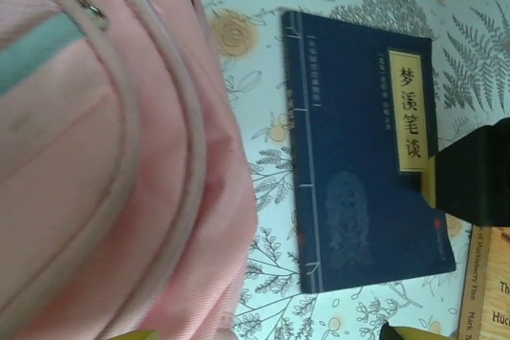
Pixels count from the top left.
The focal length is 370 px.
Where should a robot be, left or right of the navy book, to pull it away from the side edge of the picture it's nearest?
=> Left
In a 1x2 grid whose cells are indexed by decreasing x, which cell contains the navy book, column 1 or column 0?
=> Column 0
